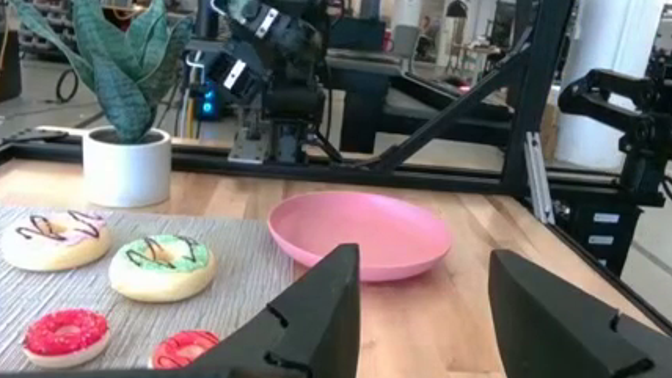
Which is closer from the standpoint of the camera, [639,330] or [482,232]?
[639,330]

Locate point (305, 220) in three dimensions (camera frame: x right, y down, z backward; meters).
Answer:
(-0.032, 0.035, -0.573)

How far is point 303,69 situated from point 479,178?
0.357 m

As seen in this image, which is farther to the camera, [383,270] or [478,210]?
[478,210]

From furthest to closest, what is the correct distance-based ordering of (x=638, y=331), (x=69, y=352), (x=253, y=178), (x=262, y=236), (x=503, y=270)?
1. (x=253, y=178)
2. (x=262, y=236)
3. (x=69, y=352)
4. (x=503, y=270)
5. (x=638, y=331)

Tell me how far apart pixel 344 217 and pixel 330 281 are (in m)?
0.516

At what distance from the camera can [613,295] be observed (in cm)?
49.6

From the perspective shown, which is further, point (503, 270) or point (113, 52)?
point (113, 52)

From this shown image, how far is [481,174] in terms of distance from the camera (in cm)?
85.0

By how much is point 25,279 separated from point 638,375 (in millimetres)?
467

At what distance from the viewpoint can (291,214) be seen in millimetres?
566

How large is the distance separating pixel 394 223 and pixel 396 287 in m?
0.139

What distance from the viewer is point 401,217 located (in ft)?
1.974

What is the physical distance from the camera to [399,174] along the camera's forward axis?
2.592ft

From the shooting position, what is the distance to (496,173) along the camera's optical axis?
2.812 ft

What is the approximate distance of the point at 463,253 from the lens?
0.553m

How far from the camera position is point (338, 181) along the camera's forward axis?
0.773 meters

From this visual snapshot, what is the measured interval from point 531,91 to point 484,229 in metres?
0.299

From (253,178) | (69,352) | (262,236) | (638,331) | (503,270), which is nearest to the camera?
(638,331)

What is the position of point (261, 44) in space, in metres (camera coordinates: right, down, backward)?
(-0.083, -0.164, -0.586)

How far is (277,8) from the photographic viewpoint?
568mm

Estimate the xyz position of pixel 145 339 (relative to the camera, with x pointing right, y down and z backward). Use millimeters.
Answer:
(-133, 106, -374)

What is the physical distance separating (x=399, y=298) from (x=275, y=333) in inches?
15.59
